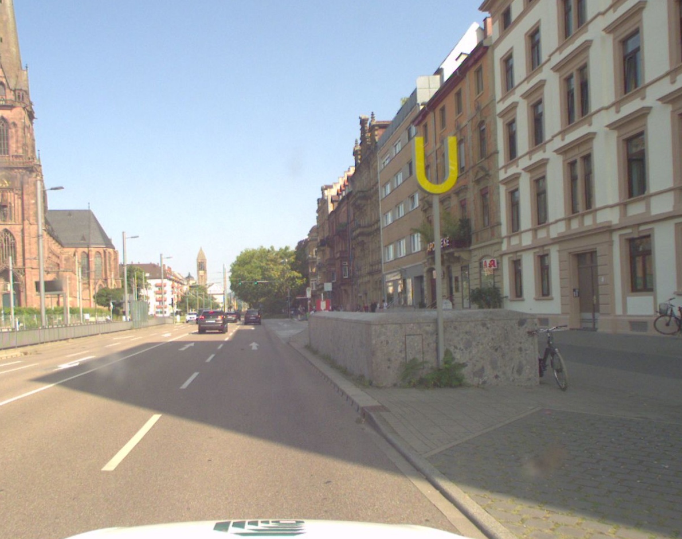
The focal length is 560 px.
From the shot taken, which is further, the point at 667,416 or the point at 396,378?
the point at 396,378

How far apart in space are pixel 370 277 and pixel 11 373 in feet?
162

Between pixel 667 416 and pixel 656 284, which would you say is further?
pixel 656 284

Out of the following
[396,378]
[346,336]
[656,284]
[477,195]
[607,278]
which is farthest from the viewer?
[477,195]

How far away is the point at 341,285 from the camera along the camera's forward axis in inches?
2931

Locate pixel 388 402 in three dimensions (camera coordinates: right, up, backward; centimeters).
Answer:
(64, -198, -846)

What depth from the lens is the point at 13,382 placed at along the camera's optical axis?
12.1m

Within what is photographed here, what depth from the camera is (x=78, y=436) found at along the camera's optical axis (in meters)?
6.45

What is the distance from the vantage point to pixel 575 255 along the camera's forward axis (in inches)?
979

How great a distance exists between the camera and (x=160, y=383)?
454 inches

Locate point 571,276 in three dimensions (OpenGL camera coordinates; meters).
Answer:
(9.20, -0.36, -24.86)

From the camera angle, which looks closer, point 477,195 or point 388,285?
point 477,195

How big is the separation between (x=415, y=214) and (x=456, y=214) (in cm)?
891

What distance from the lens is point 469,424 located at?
283 inches

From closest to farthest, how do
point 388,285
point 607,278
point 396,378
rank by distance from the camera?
point 396,378, point 607,278, point 388,285

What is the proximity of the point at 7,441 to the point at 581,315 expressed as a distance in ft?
75.7

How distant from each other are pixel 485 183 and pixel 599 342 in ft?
51.7

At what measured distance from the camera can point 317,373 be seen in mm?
13464

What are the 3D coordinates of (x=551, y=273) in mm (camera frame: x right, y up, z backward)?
(9019, -253, -26638)

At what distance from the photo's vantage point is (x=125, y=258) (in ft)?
156

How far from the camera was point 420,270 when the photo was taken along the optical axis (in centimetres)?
4551

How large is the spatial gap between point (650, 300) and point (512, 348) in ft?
40.1

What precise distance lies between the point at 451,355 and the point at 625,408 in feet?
9.33
